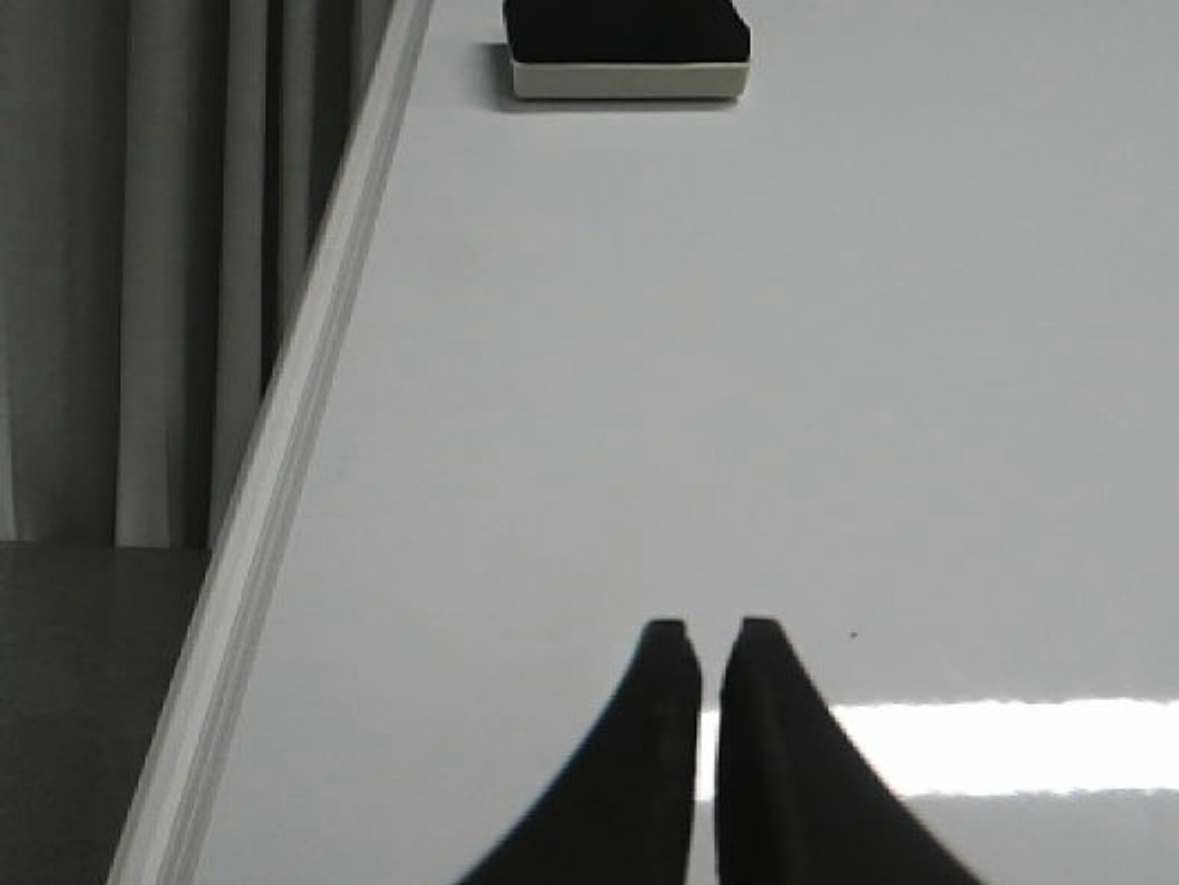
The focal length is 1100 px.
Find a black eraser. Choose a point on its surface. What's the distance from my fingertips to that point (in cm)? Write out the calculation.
Where the fingertips would meet: at (711, 698), depth ≈ 11.6 cm
Black eraser: at (626, 43), depth ≈ 48.1 cm
Ahead = object depth - fingertip depth = 48.1 - 11.6 = 36.5 cm
Right of the fingertips ≈ -3.9 cm
Down from the fingertips ≈ -18.2 cm
Distance = √(ahead² + right² + down²) = √(36.5² + (-3.9)² + (-18.2)²) = 41.0 cm
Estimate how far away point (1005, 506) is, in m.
0.387
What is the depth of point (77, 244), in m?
0.811
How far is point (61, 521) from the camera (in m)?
0.854
